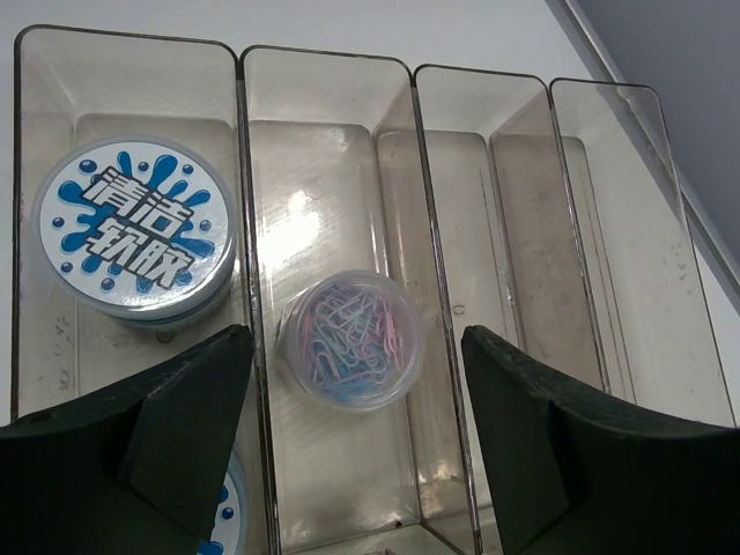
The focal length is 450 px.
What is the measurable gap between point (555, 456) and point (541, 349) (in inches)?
7.75

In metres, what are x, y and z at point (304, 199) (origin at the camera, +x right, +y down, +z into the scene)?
(-0.037, -0.046, 0.247)

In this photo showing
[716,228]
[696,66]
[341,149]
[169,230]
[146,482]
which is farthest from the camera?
[716,228]

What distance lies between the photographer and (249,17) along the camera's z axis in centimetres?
25.8

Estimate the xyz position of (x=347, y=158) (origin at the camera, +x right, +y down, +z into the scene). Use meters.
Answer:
(-0.015, -0.072, 0.259)

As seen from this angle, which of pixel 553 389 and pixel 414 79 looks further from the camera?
pixel 414 79

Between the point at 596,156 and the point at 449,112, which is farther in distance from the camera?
the point at 596,156

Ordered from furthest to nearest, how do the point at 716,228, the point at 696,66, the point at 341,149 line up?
the point at 716,228 > the point at 696,66 > the point at 341,149

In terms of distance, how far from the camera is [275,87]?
216mm

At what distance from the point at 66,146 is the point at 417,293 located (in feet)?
0.584

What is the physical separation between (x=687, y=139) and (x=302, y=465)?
37.8 centimetres

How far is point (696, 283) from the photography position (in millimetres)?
247

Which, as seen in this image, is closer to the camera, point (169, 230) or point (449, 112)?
point (169, 230)

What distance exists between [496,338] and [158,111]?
19.9cm

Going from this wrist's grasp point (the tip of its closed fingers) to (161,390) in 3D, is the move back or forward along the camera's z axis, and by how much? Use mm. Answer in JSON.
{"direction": "back", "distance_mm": 59}

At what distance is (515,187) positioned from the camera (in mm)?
272

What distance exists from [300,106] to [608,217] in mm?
218

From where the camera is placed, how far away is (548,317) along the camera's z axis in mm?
252

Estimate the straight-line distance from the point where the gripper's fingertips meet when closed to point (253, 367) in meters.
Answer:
0.048

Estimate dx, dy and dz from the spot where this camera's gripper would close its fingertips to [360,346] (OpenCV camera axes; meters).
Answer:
(0.000, 0.011, 0.047)

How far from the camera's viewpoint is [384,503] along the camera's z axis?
23.1cm

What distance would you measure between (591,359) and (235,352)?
17.3cm

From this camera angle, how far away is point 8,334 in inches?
7.80

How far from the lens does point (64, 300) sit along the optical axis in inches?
7.56

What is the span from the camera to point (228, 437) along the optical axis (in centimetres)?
12.8

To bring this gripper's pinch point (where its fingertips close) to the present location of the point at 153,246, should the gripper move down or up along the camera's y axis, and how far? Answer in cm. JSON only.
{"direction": "up", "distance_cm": 2.9}

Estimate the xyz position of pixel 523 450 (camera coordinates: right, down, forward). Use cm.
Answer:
(3.0, 3.3, 9.0)
